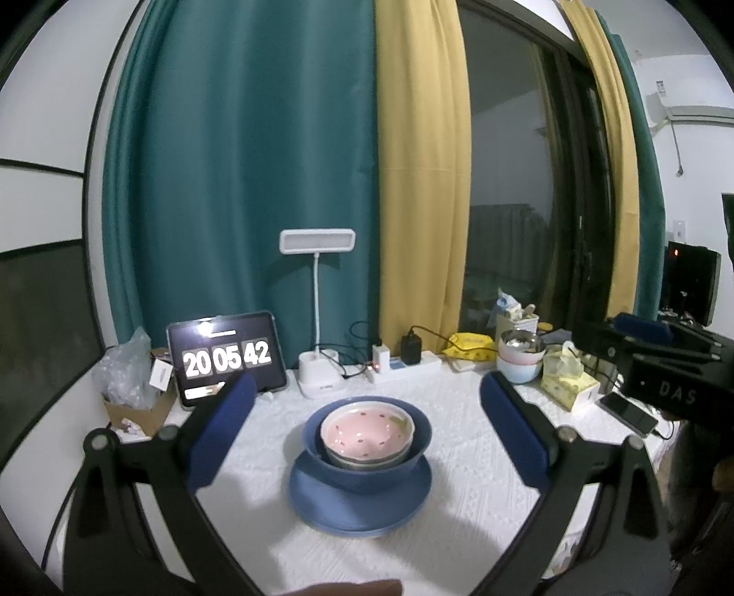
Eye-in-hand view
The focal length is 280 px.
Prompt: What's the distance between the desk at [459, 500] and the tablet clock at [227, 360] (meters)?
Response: The distance is about 0.496 metres.

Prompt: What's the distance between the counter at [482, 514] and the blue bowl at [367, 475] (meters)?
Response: The distance is about 0.183 metres.

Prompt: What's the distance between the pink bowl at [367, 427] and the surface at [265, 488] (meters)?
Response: The distance is about 0.181 metres.

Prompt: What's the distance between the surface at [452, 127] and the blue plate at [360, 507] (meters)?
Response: The distance is about 0.731 metres.

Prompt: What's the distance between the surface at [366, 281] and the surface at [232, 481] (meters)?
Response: The distance is about 0.526 metres.

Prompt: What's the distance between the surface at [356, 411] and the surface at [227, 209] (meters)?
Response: The distance is about 0.483 metres.

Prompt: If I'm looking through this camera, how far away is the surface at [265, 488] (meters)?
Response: The camera is 0.317 metres from the surface at [265, 488].

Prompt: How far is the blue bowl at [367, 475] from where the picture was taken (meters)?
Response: Approximately 0.254 metres.

